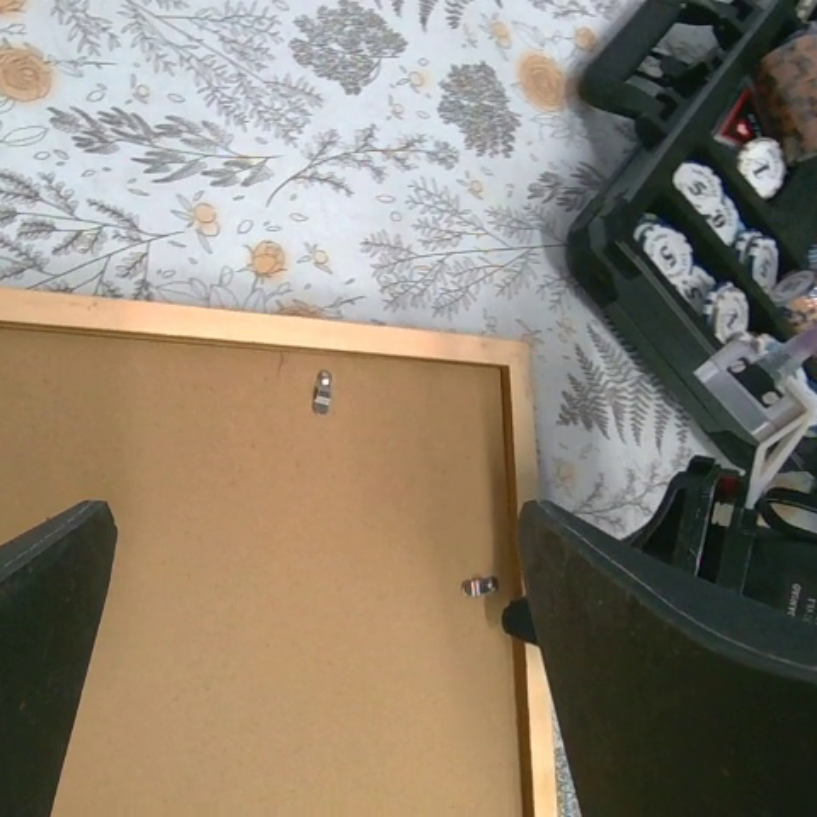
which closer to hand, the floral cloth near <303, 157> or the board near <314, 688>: The board
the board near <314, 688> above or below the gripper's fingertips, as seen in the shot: Below
